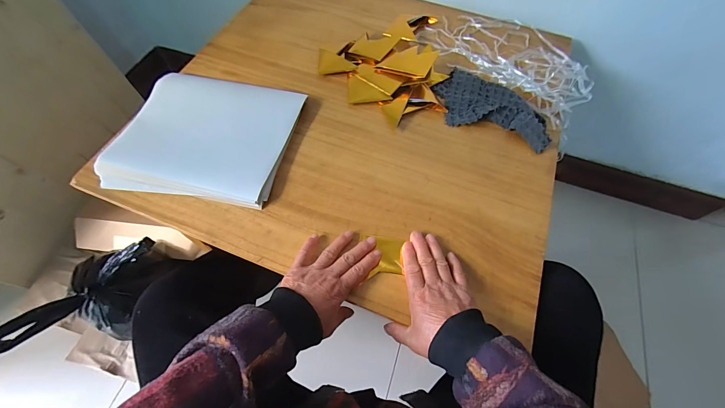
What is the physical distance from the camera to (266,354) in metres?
0.29

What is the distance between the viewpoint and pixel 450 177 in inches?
18.79

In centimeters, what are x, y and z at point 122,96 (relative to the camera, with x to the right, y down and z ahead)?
(-70.8, -31.5, 92.6)

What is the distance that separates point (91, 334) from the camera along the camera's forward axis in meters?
0.76

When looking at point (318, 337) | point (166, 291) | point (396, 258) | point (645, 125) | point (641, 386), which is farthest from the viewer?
point (645, 125)

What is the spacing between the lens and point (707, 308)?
1.06 meters

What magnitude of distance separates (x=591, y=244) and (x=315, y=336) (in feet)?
3.43

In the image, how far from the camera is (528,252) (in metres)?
0.42

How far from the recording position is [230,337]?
282mm

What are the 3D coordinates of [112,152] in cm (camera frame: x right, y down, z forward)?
(-37.3, -7.6, 46.9)

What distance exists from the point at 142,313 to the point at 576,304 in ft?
1.98

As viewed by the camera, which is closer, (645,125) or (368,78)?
(368,78)

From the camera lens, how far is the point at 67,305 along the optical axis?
64.7 cm

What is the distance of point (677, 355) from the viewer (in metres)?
1.13

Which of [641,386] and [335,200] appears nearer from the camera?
[335,200]

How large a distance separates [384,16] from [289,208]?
0.48m

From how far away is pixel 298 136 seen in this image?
0.51 metres

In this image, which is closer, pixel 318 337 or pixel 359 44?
pixel 318 337

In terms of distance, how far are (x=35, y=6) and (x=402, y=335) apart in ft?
3.48

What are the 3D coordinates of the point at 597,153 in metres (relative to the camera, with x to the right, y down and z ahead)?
(0.699, -0.149, 0.936)

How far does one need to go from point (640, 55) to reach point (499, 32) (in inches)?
17.52

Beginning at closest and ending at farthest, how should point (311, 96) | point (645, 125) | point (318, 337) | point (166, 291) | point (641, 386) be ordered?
point (318, 337) < point (166, 291) < point (311, 96) < point (641, 386) < point (645, 125)

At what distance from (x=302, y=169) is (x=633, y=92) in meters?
0.91
